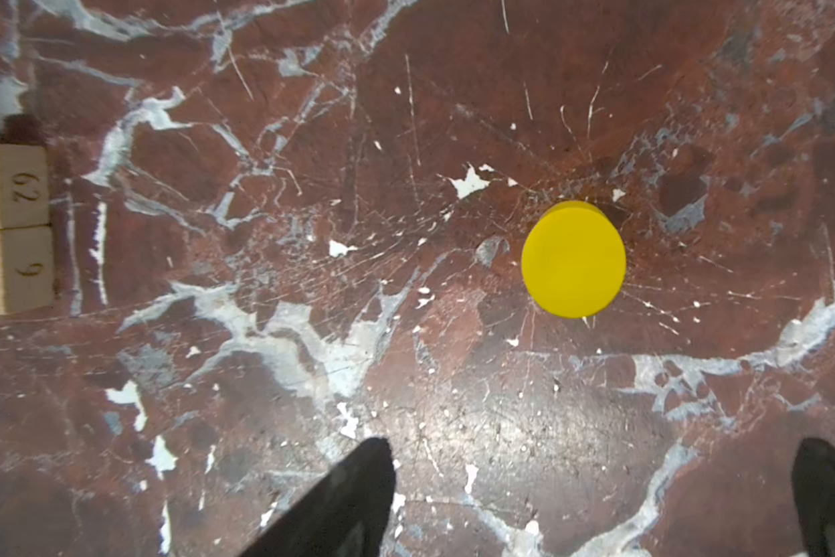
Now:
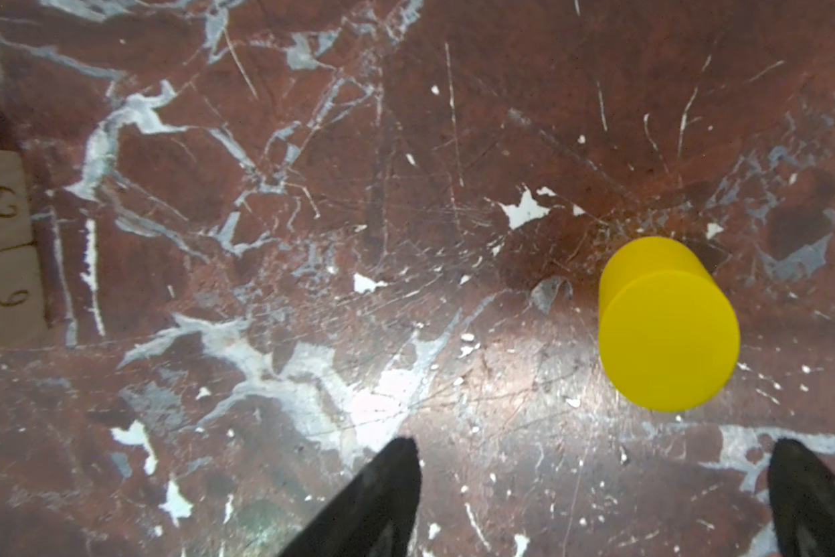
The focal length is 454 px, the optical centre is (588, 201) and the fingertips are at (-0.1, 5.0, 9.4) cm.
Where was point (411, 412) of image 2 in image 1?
[376, 358]
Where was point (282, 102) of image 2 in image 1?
[273, 102]
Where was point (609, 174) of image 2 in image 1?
[535, 153]
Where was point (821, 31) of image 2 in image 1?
[687, 43]
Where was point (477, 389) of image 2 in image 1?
[432, 335]
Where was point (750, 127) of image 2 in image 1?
[640, 114]
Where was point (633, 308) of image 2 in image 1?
[541, 243]
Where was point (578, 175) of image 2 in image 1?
[511, 154]
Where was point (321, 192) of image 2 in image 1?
[303, 173]
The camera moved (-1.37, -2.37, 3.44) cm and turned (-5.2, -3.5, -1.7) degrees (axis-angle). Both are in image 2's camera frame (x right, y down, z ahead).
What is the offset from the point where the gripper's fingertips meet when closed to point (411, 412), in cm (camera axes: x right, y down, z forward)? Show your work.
Match in image 1: (376, 358)
Lens distortion: small
Corrected for the turn = (376, 358) rotated by (5.2, 3.5, 1.7) degrees = (410, 304)
Disparity in y = 304 − 412 = -108 px
Pixels from centre = 304 − 201 = 103 px
Depth = (focal length × move down − pixels from centre × move ahead) ÷ disparity = (454 × (-2.37) − 103 × 3.44) ÷ (-108) = (-1075.98 − 354.32) ÷ (-108) = -1430.3 ÷ (-108) = 13.2 cm
Right of the camera ≈ -5.1 cm
Down from the camera ≈ 5.7 cm
Offset = (right, down, depth) − fingertips = (-5.1, 5.7, 13.2) − (-0.1, 5.0, 9.4) = (-5.0, 0.7, 3.8) cm
If I closed now, would that point be between the fingertips? no
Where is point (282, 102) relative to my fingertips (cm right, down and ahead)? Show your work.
Match in image 1: (273, 102)
Lens distortion: small
Corrected for the turn = (273, 102) rotated by (5.2, 3.5, 1.7) degrees = (309, 54)
Disparity in y = 54 − 102 = -48 px
Pixels from centre = 54 − 201 = -147 px
Depth = (focal length × move down − pixels from centre × move ahead) ÷ disparity = (454 × (-2.37) − (-147) × 3.44) ÷ (-48) = (-1075.98 − (-505.68)) ÷ (-48) = -570.3 ÷ (-48) = 11.9 cm
Right of the camera = (x − centre x) × depth ÷ focal length = (282 − 588) × 11.9 ÷ 454 = -8.0 cm
Down from the camera = (y − centre y) × depth ÷ focal length = (102 − 201) × 11.9 ÷ 454 = -2.6 cm
Offset = (right, down, depth) − fingertips = (-8.0, -2.6, 11.9) − (-0.1, 5.0, 9.4) = (-7.9, -7.6, 2.5) cm
If I closed now, would that point be between the fingertips? no
